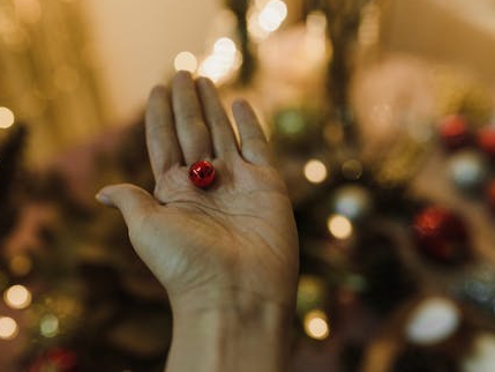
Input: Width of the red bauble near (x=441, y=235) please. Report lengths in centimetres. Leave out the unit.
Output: 6.0
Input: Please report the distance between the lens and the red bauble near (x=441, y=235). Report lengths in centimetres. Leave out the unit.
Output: 70.0
